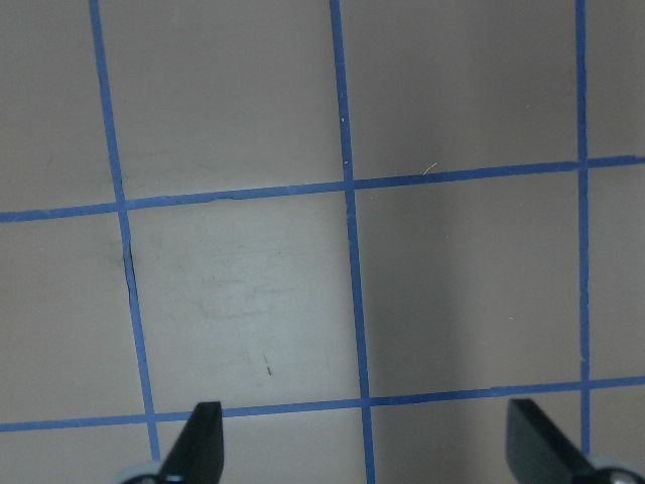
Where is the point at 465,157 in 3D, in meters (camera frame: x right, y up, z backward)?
(0.142, 0.086, -0.481)

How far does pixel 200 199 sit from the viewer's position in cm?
49.0

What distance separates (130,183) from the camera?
48.9 centimetres

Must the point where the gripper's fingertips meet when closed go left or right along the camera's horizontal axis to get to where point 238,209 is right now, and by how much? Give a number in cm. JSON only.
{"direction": "left", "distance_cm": 10.5}

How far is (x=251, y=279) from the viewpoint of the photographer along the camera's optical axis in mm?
501

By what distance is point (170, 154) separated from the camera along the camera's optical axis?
48.5cm

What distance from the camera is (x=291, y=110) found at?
477 millimetres

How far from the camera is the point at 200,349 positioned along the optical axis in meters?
0.511

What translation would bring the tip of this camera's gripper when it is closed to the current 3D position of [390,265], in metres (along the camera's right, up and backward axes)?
(0.056, 0.032, -0.336)

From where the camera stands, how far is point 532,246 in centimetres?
49.1

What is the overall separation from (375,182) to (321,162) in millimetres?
59

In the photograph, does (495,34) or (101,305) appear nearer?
(495,34)

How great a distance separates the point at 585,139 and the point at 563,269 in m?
0.136

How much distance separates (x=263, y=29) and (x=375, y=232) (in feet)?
0.769

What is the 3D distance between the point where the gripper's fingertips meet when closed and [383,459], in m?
0.412

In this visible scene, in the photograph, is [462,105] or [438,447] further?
[438,447]

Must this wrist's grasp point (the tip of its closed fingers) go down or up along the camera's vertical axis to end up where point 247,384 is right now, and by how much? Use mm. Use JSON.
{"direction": "down", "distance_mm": 100}

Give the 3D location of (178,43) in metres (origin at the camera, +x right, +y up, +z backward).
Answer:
(-0.150, 0.199, -0.470)

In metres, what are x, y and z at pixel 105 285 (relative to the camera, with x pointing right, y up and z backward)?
(-0.240, -0.048, -0.504)

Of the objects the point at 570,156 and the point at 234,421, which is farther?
the point at 234,421

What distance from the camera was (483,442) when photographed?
519mm

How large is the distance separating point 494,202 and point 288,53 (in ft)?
0.853

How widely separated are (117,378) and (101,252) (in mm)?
142

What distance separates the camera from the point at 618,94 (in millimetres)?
470

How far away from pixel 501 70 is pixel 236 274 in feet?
1.131
